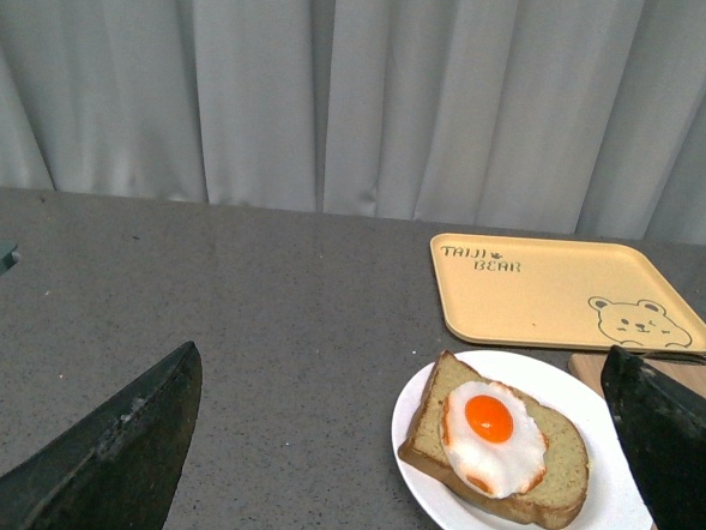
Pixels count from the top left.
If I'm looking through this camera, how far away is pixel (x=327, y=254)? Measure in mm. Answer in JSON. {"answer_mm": 670}
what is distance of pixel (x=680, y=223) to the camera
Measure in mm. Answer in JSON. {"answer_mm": 763}
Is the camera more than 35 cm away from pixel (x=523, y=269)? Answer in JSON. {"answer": true}
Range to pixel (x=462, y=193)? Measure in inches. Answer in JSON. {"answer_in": 28.9}
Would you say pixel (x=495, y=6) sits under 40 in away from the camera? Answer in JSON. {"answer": true}
